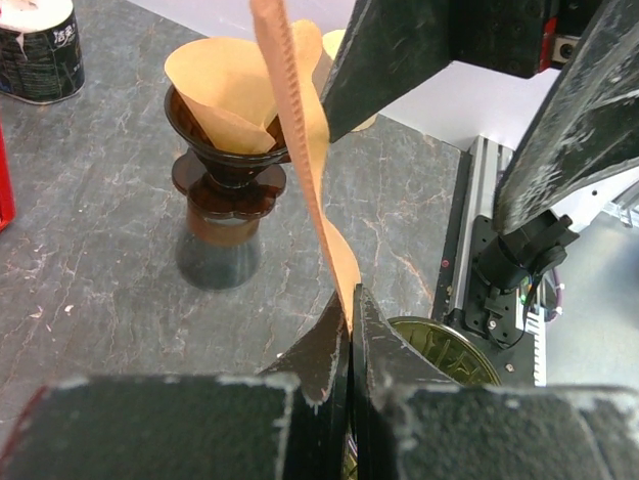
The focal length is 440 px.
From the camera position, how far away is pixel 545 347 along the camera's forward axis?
53.7 centimetres

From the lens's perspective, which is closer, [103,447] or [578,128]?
[103,447]

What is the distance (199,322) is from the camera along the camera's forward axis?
1.498 feet

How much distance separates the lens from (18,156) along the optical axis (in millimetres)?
522

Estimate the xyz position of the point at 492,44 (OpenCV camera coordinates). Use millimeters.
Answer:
(70, -79, 172)

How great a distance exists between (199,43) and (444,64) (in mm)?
223

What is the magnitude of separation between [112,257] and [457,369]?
368 mm

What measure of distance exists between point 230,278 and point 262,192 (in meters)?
0.128

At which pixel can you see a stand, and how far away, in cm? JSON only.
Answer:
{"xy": [228, 177], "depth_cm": 37.3}

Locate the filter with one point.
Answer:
(303,138)

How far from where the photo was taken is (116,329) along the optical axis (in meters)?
0.434

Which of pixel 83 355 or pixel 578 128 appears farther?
pixel 83 355

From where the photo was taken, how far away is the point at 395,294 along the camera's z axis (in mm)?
534

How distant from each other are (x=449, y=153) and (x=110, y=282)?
54.1 cm

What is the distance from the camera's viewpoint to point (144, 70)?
659 millimetres

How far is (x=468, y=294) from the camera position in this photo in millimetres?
546

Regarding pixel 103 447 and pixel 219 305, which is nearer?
pixel 103 447

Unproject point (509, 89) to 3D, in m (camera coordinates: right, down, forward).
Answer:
(0.313, -0.247, 0.699)

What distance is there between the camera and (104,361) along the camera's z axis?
0.415 meters
